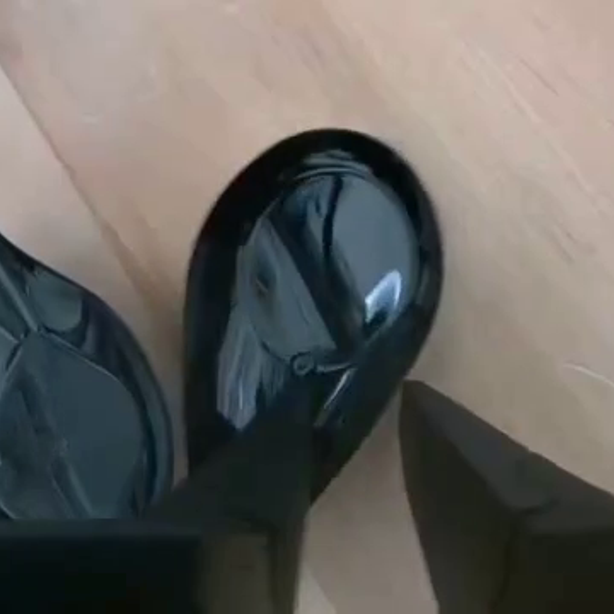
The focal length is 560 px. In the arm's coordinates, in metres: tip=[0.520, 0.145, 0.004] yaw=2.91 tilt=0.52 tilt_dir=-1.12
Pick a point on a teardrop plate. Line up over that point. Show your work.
Teardrop plate: at (319, 292)
Going straight down, the gripper lands at: (359, 404)
Error right in the picture ≈ -0.005 m
Error up in the picture ≈ 0.021 m
Picture right, in the arm's axes = (cos(yaw), sin(yaw)) = (cos(2.91), sin(2.91)) = (-0.973, 0.230)
Picture up, in the arm's axes = (-sin(yaw), cos(yaw)) = (-0.230, -0.973)
Move = error right × picture right + error up × picture up = -0.005 × (-0.973, 0.230) + 0.021 × (-0.230, -0.973) = (0.000, -0.022) m
Goal = tip + move = (0.520, 0.145) + (0.000, -0.022) = (0.520, 0.123) m
Distance to move = √(0.000² + (-0.022)²) = 0.022 m
Lined up already (within 0.02 m)? 0.022 ≥ 0.02, so no
